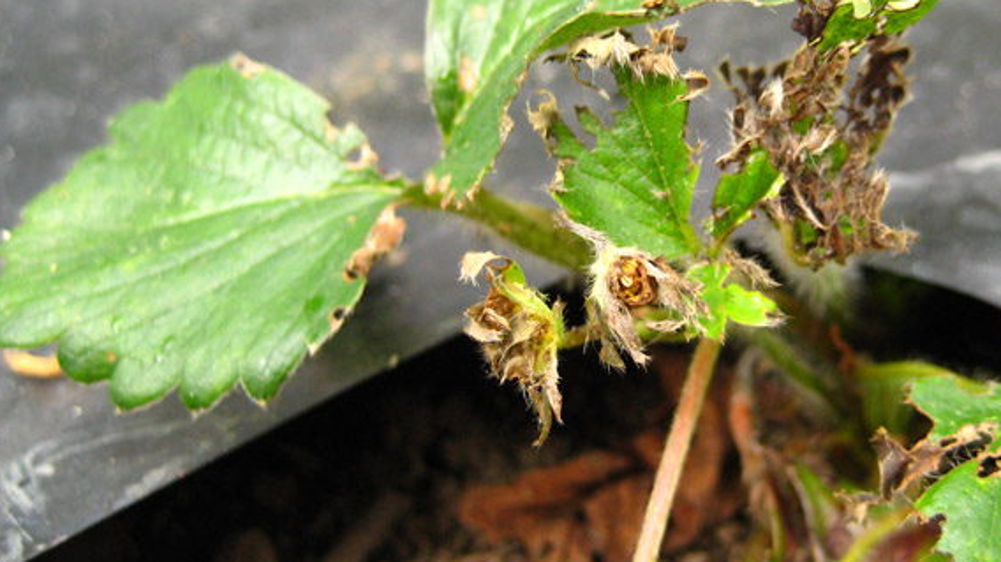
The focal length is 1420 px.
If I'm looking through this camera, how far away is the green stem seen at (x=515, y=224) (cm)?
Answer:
22.5 centimeters.
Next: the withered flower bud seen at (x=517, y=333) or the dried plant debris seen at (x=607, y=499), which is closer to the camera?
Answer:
The withered flower bud.
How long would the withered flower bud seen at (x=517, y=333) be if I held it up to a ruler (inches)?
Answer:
0.9 inches.
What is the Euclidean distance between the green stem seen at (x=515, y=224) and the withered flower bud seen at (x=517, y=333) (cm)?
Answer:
5.3 centimeters.
